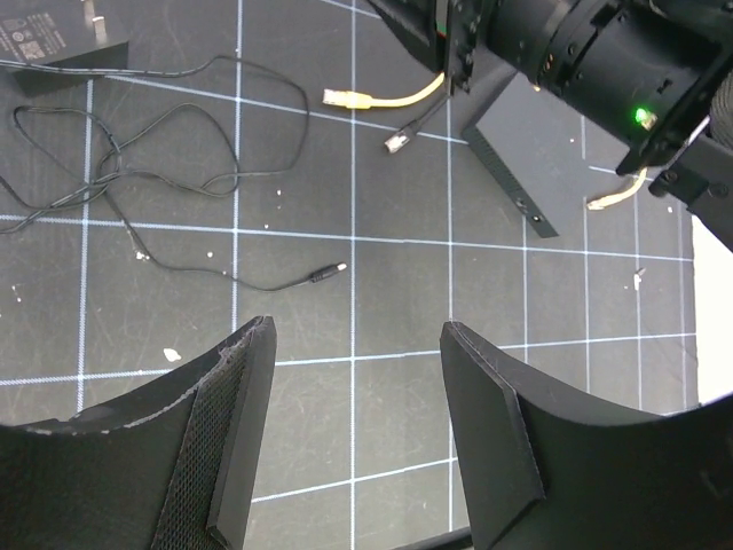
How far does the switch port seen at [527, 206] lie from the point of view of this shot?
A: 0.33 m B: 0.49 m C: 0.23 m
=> B
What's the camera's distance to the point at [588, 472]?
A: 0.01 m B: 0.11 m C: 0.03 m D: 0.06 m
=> D
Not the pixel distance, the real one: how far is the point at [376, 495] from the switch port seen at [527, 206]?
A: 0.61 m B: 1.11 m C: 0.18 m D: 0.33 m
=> D
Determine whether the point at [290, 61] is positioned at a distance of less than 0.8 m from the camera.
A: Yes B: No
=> A
